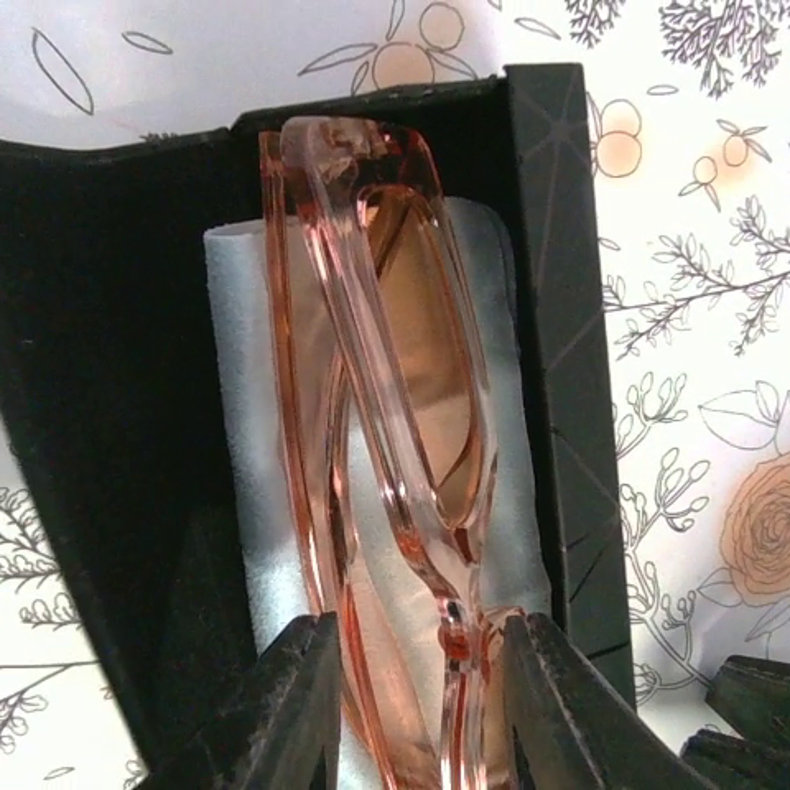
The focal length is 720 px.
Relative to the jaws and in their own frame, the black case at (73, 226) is 5.3 cm left, 4.9 cm up and 3.5 cm forward.
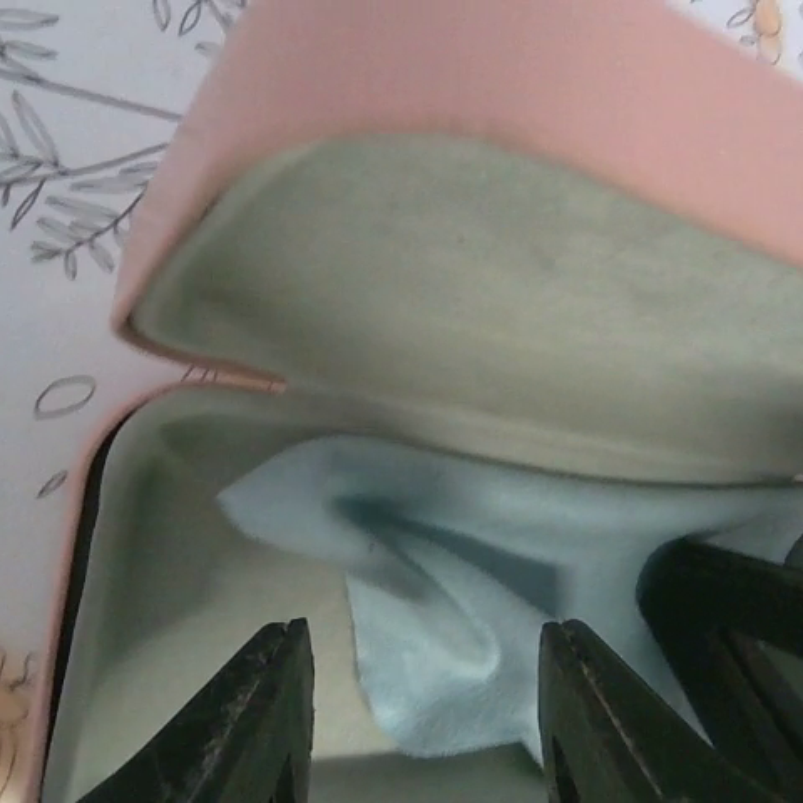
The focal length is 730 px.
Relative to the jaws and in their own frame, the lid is 0.8 cm right, 6.7 cm up and 2.9 cm back.
